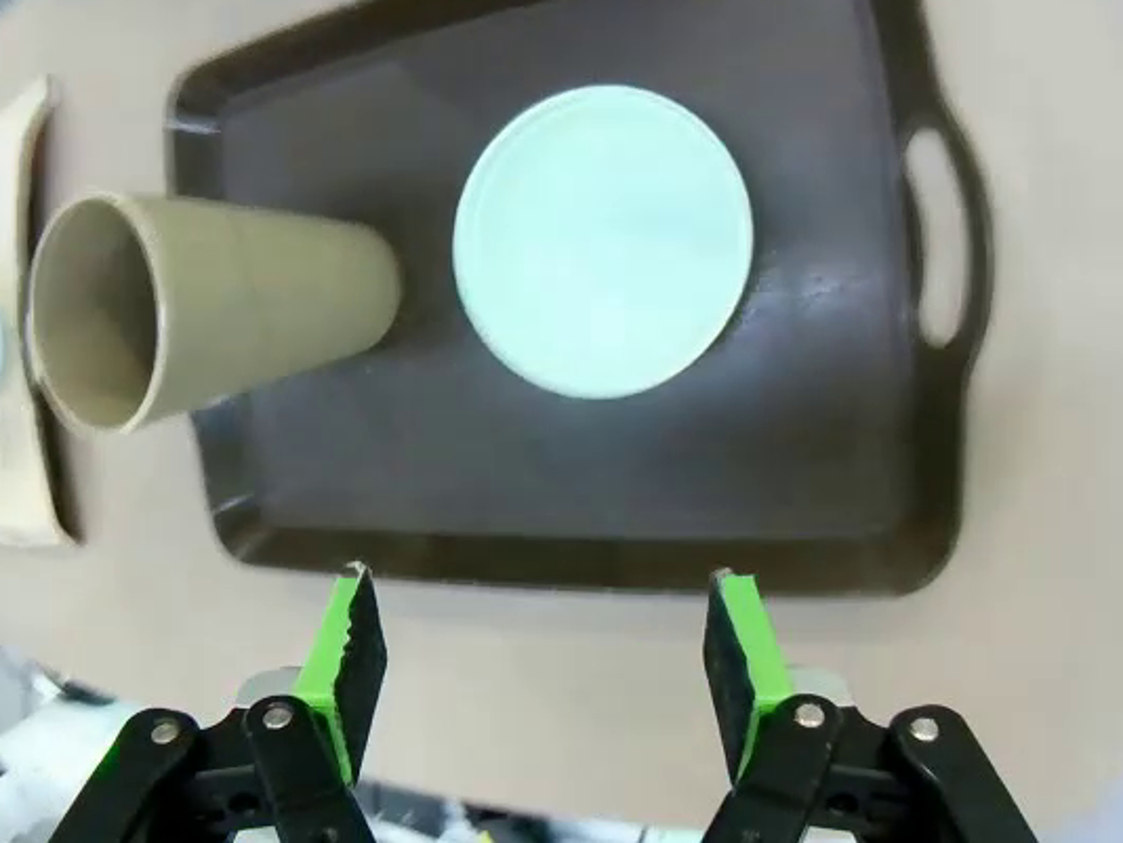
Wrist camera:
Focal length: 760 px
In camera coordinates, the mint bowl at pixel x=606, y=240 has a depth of 31.9cm.
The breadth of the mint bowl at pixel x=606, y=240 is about 11.3cm.
